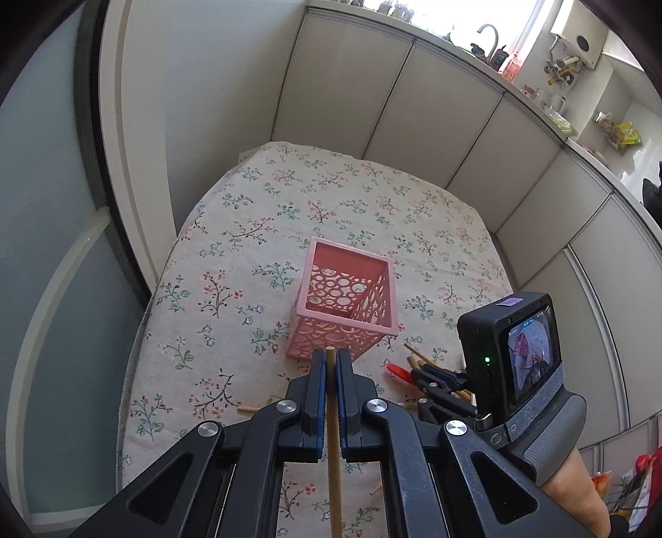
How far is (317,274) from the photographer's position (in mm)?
246

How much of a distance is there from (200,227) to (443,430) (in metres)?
0.324

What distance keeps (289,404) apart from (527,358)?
0.443 feet

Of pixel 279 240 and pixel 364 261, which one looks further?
pixel 279 240

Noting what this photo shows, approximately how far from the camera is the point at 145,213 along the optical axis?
182mm

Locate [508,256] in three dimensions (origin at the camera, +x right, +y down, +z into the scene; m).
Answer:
(0.867, -0.167, 1.035)

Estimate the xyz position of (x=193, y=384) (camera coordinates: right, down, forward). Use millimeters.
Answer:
(-131, 88, 204)

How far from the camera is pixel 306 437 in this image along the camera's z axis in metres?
0.069

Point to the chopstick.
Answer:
(333, 447)

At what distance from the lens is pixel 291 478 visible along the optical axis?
0.184m

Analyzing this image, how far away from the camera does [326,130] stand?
2.884ft

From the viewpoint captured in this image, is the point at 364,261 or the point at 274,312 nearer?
the point at 364,261

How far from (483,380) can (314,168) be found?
479 mm

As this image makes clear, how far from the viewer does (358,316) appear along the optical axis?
0.867 feet

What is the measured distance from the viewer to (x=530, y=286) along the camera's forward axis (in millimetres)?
855

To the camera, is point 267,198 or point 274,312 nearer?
point 274,312

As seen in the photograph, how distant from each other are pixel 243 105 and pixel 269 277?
572 mm

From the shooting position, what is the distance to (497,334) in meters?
0.111
